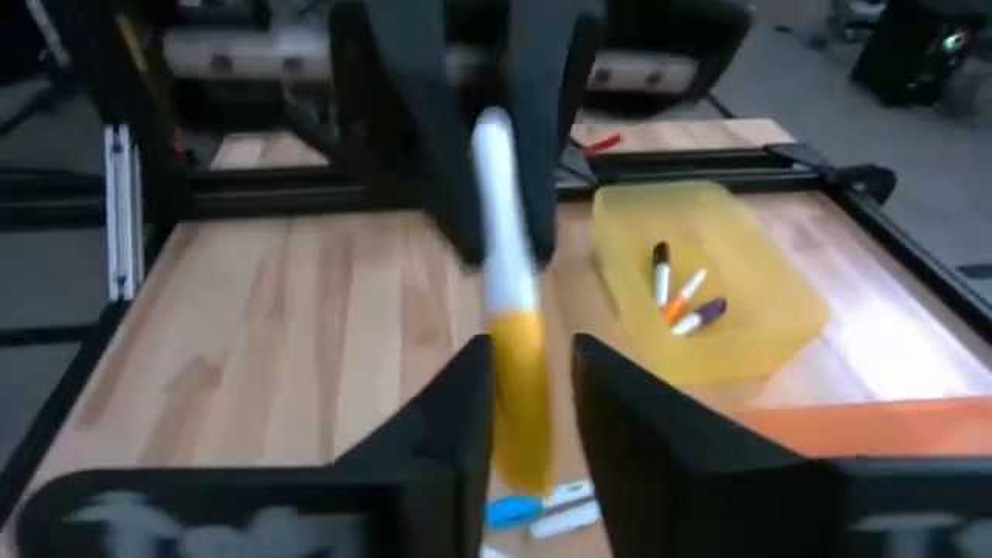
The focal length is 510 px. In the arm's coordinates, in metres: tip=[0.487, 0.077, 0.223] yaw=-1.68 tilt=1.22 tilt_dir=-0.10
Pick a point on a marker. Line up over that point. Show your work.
Marker: pixel (710, 310)
Where the gripper would land: (540, 362)
Error right in the image: about 0.173 m
Error up in the image: about 0.241 m
Image right, in the arm's axes = (cos(yaw), sin(yaw)) = (cos(-1.68), sin(-1.68)) = (-0.109, -0.994)
Image up, in the arm's axes = (-sin(yaw), cos(yaw)) = (0.994, -0.109)
Move = error right * image right + error up * image up = 0.173 * (-0.109, -0.994) + 0.241 * (0.994, -0.109) = (0.221, -0.198) m
New position = tip + move = (0.487, 0.077) + (0.221, -0.198) = (0.708, -0.121) m
Length of the move = sqrt(0.221^2 + (-0.198)^2) = 0.297 m
Lined up already (within 0.02 m)? 0.297 >= 0.02, so no
